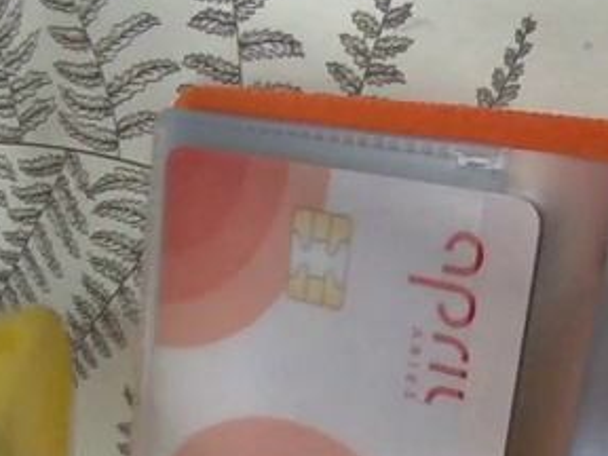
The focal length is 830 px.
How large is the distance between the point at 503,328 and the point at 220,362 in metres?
0.04

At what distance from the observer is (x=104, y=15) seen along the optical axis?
0.14 meters

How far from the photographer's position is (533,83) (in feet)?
0.31

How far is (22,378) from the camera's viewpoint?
11.4 centimetres

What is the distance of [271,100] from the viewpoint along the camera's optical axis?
0.12 meters

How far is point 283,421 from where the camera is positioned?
0.345 feet

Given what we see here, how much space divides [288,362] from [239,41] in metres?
0.05

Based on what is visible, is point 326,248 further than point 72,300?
No

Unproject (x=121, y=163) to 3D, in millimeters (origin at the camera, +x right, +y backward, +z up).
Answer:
(-28, -138, 10)

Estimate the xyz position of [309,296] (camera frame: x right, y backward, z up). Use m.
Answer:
(0.001, -0.102, -0.009)

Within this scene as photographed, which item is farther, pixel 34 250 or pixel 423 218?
pixel 34 250

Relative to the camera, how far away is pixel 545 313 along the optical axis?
86 mm

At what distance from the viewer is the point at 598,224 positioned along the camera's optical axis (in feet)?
0.27

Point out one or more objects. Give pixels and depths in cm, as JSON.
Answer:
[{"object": "pink card", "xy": [321, 404], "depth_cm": 10.1}]

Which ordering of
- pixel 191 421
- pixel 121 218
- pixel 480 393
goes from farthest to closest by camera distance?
1. pixel 121 218
2. pixel 191 421
3. pixel 480 393

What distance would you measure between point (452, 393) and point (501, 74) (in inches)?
1.47

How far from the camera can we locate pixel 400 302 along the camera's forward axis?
94 mm

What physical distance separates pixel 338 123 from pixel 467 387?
0.04 metres
